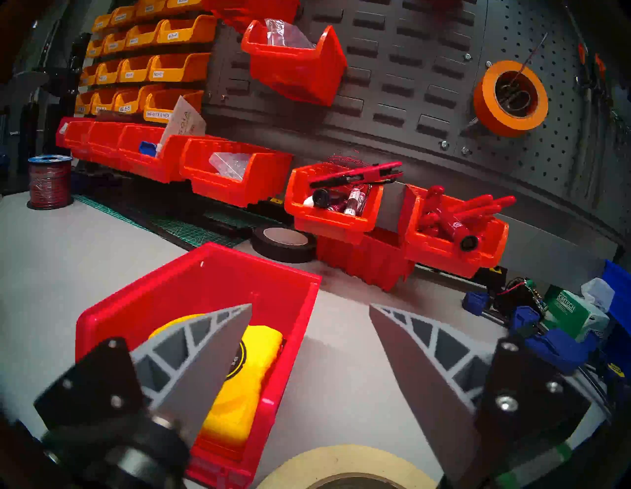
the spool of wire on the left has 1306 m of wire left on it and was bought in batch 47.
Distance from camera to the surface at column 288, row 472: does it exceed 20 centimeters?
No
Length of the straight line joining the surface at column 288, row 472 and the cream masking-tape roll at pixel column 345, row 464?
Approximately 3.1 centimeters.
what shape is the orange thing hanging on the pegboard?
it's round like a ring, with a hole in the middle.
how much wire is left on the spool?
there's 1306 m of wire left on it.
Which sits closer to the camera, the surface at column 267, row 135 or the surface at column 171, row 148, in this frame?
Closer: the surface at column 171, row 148
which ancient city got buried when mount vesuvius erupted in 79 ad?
pompeii was buried by that eruption, along with nearby herculaneum.
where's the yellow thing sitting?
inside the big red bin
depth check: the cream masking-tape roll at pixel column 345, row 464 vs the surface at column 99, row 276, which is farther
The surface at column 99, row 276 is more distant.
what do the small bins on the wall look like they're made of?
plastic
